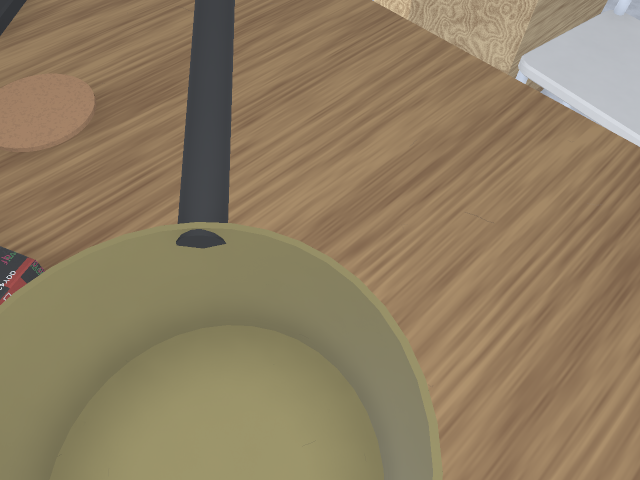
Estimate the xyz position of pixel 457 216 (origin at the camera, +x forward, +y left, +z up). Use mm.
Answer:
(323, -94, 16)

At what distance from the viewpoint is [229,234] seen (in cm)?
19.9

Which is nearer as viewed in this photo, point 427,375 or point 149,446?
point 149,446

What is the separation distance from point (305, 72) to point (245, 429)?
0.29m

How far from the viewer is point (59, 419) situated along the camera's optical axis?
22.6cm

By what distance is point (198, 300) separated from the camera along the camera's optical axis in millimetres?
243

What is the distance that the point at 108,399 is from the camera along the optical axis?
0.24 m

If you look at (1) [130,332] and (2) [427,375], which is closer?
(1) [130,332]

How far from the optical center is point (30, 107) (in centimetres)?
37.0

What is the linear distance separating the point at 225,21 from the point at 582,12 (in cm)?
173.8

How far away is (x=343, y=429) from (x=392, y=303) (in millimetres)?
80

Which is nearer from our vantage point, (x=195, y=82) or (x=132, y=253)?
(x=132, y=253)

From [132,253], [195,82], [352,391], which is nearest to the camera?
[132,253]

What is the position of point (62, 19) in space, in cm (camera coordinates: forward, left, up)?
(44.6, 24.3, 20.8)

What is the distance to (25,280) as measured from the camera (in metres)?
0.25

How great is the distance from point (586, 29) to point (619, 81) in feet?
0.71

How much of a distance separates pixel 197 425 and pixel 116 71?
12.20 inches

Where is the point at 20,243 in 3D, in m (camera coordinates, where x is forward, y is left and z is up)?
(0.303, 0.192, -0.002)

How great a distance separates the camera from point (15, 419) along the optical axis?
196 mm

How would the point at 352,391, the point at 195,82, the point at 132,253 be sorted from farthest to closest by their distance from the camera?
the point at 352,391 > the point at 195,82 > the point at 132,253

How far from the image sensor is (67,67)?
0.41m

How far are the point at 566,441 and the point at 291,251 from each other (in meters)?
0.17

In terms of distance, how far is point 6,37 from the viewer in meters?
0.43
